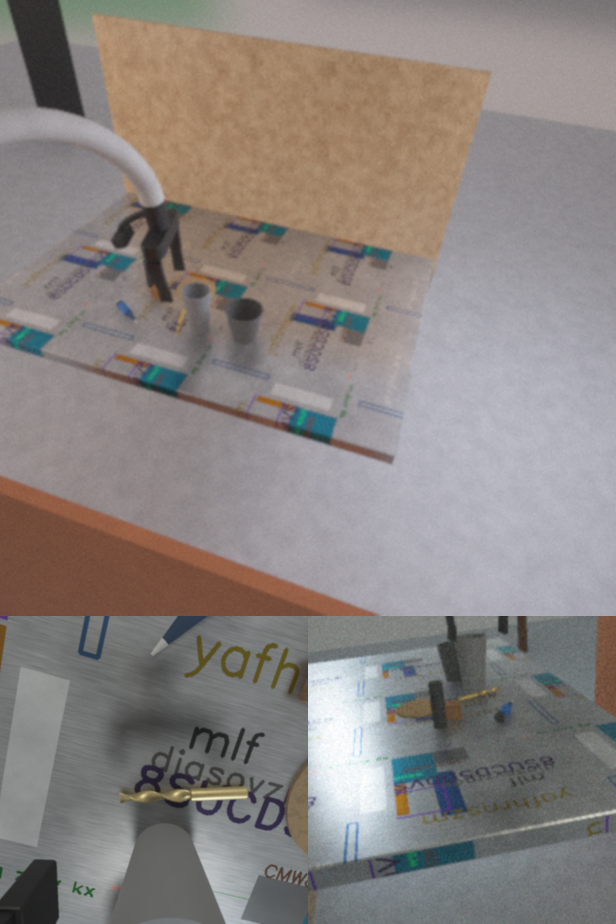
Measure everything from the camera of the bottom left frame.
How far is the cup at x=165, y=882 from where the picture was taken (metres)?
That's 0.166 m.

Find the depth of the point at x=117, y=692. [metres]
Depth: 0.222 m.

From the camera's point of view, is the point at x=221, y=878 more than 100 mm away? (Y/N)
Y.

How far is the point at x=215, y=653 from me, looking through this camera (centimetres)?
I'd say 21.4 cm.

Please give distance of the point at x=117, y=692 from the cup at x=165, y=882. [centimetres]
approx 12.4 cm

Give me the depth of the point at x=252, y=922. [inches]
Maybe 10.7 in.

